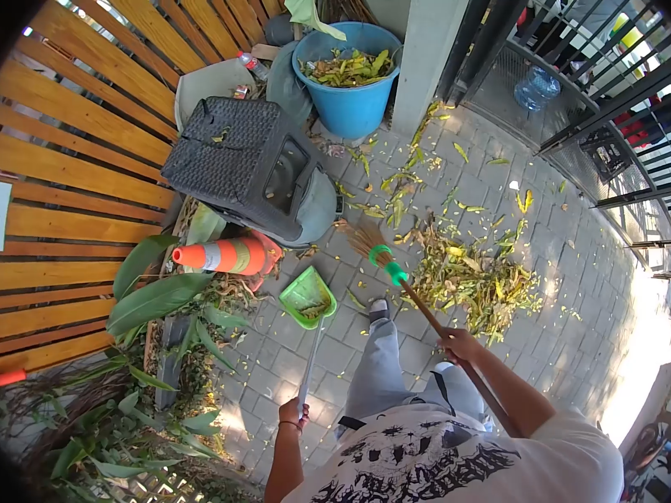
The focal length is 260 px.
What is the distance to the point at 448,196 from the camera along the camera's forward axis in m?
1.39

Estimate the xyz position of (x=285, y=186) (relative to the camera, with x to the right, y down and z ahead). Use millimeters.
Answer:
(-187, -241, 927)

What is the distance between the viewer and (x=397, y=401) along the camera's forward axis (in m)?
0.54

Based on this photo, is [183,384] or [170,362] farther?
[183,384]

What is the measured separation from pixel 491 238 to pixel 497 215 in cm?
15.3

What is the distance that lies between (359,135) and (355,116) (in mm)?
224

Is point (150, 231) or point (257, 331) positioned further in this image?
point (257, 331)

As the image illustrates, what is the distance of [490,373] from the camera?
0.43m

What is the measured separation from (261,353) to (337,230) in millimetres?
899

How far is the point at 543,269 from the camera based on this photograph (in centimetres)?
129.0

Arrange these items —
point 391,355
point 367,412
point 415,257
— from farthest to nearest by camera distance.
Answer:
point 415,257, point 391,355, point 367,412

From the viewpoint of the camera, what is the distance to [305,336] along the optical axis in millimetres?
1451

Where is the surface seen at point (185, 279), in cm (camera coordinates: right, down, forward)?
(-52.7, 9.4, 78.9)

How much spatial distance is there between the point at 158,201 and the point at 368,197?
3.638 feet

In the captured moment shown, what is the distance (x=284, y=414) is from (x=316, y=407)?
995 millimetres

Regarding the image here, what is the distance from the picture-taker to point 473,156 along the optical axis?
137.2cm

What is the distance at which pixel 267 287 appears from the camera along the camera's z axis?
1.49m

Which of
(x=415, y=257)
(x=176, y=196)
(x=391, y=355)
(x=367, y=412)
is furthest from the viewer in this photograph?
(x=415, y=257)

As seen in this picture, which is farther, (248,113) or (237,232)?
(237,232)

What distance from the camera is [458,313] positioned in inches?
52.87

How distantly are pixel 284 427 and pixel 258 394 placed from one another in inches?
44.25

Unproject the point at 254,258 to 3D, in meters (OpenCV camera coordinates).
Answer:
(-0.479, 0.040, 1.476)

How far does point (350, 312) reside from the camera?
1.43 meters
